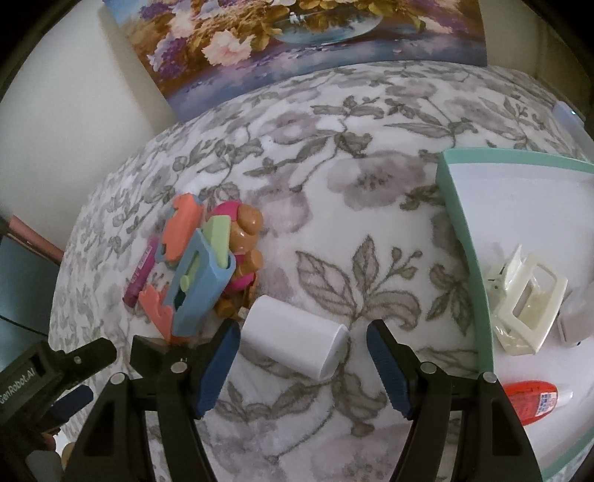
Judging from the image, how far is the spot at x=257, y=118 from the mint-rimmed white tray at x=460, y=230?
around 10.1 inches
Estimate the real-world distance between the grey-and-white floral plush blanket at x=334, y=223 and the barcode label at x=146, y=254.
around 7.4 inches
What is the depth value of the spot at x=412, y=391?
around 2.5 inches
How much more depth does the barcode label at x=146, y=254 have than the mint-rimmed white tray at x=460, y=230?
around 3.5 inches
